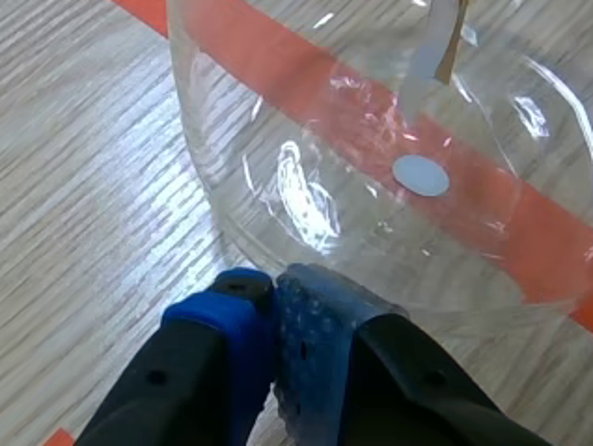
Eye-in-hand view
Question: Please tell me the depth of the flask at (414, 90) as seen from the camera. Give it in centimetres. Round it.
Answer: roughly 17 centimetres

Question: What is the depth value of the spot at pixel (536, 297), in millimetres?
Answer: roughly 147 millimetres

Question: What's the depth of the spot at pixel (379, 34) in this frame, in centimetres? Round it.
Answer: roughly 18 centimetres

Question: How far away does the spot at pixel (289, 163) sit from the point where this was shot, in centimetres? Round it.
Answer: roughly 16 centimetres

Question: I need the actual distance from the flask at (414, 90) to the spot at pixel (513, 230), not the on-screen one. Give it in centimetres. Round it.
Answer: roughly 4 centimetres

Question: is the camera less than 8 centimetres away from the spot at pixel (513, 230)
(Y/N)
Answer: N

